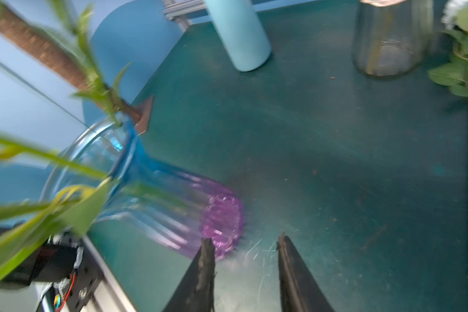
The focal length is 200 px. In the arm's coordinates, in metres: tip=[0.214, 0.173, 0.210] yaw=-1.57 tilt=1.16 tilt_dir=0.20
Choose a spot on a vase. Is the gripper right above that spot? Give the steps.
Vase: at (230, 8)
Going straight down, the gripper lands at: (317, 286)
Error right in the picture ~ -0.050 m
Error up in the picture ~ 0.404 m
Picture right, in the arm's axes = (cos(yaw), sin(yaw)) = (cos(-1.57), sin(-1.57)) = (0.001, -1.000)
Picture up, in the arm's axes = (-sin(yaw), cos(yaw)) = (1.000, 0.001)
Move = error right * picture right + error up * picture up = -0.050 * (0.001, -1.000) + 0.404 * (1.000, 0.001) = (0.404, 0.050) m
Goal = tip + move = (0.214, 0.173) + (0.404, 0.050) = (0.618, 0.223) m
Length of the move = sqrt(0.404**2 + 0.050**2) = 0.407 m
Lined up (within 0.02 m)? 0.407 >= 0.02, so no
